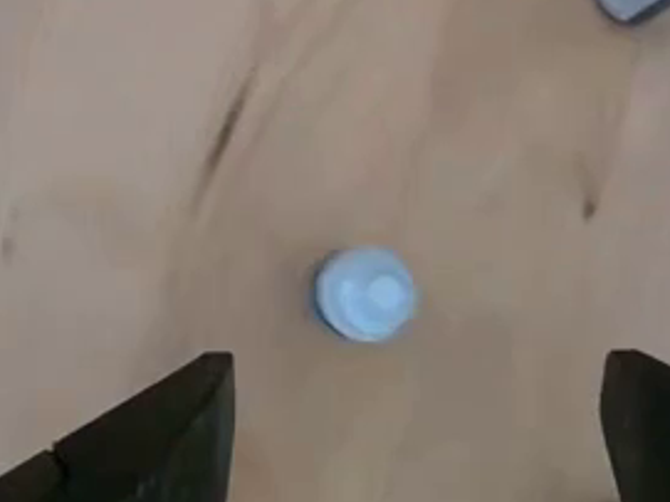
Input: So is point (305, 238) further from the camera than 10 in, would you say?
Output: no
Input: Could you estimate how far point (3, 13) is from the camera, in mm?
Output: 171
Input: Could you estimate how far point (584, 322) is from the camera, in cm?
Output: 19.3
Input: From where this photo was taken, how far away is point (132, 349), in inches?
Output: 6.8
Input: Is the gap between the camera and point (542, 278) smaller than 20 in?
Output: yes
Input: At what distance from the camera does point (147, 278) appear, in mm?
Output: 175
